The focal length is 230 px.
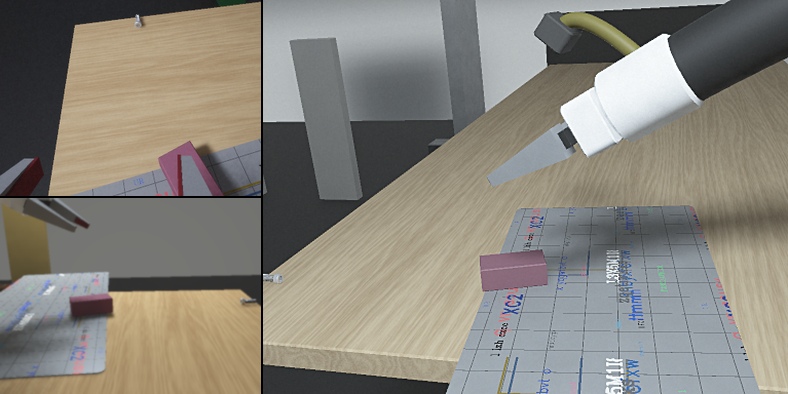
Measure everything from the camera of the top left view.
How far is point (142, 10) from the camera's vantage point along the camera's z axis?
1.85 meters

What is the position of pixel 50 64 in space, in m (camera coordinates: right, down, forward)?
(-0.518, -0.232, 1.658)

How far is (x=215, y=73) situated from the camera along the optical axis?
319mm

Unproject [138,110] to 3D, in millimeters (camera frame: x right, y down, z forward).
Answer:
(12, 16, 309)

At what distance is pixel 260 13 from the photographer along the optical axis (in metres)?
0.38

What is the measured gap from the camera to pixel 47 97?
149.3 centimetres

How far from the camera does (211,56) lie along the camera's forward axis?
1.113 ft

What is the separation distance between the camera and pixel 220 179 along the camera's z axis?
9.37 inches

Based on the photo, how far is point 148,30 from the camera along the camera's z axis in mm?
397

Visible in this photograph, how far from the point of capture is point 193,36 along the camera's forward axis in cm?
37.1

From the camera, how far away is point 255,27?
1.176 feet

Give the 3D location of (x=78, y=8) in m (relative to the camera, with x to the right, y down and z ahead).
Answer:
(-0.424, -0.757, 2.001)
